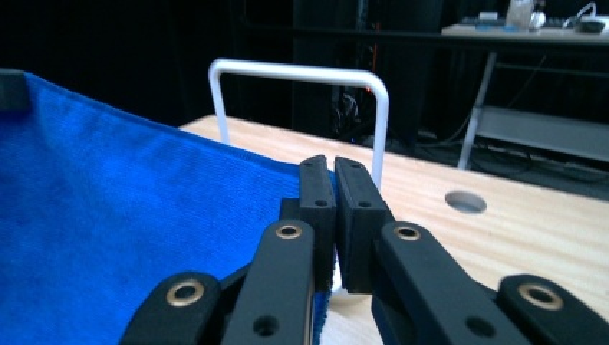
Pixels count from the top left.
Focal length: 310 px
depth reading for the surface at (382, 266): 72 millimeters
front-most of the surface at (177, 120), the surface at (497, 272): the surface at (497, 272)
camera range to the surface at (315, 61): 1520 millimeters
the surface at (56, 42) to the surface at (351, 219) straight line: 1291 millimeters
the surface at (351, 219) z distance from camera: 77 millimeters
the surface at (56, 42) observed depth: 993 millimeters
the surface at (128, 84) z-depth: 1204 millimeters
